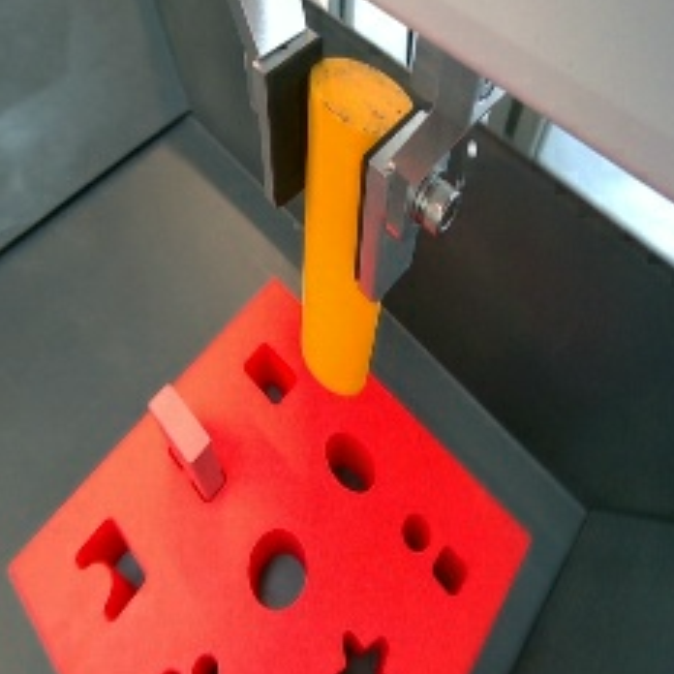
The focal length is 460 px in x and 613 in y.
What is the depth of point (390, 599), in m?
0.268
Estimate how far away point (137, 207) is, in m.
0.468
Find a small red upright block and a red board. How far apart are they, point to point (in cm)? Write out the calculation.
Small red upright block: pixel (193, 443), depth ≈ 25.5 cm
Red board: pixel (228, 565), depth ≈ 27.6 cm
Gap in the image plane ≈ 6.3 cm
Depth gap = 27.6 - 25.5 = 2.1 cm
Straight-line distance = sqrt(gap in the image plane^2 + depth gap^2) = sqrt(6.3^2 + 2.1^2) = 6.6 cm
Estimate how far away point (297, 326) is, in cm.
34.9
